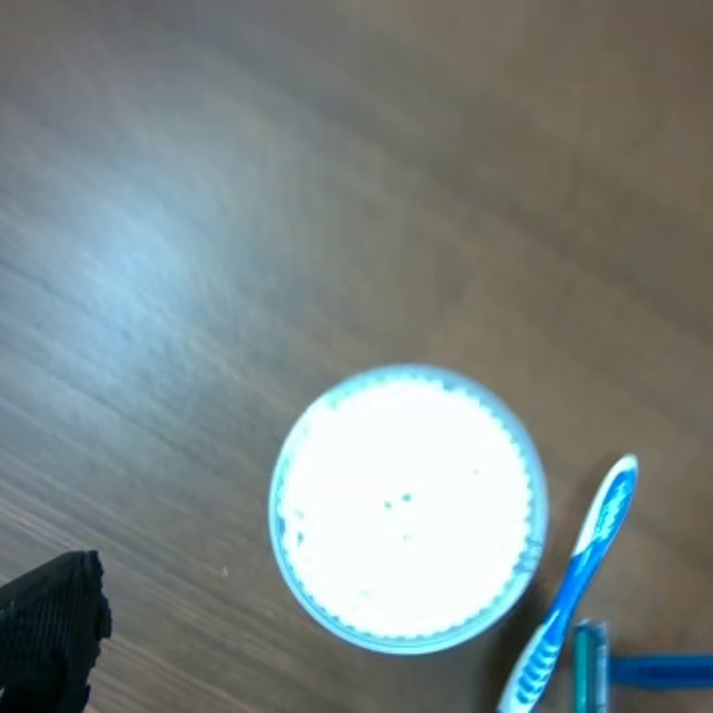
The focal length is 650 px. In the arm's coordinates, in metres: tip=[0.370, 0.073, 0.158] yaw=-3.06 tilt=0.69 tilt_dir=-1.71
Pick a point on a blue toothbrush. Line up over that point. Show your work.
Blue toothbrush: at (531, 672)
Going straight down, the gripper lands at: (360, 543)
Offset right in the image ≈ 0.073 m
Offset up in the image ≈ -0.054 m
Image right, in the arm's axes = (cos(yaw), sin(yaw)) = (cos(-3.06), sin(-3.06)) = (-0.997, -0.082)
Image up, in the arm's axes = (-sin(yaw), cos(yaw)) = (0.082, -0.997)
Move = offset right × image right + offset up × image up = 0.073 × (-0.997, -0.082) + (-0.054) × (0.082, -0.997) = (-0.077, 0.048) m
Goal = tip + move = (0.370, 0.073) + (-0.077, 0.048) = (0.293, 0.121) m
Distance to move = √((-0.077)² + 0.048²) = 0.091 m
Lined up to begin with (within 0.02 m)? 0.091 ≥ 0.02, so no
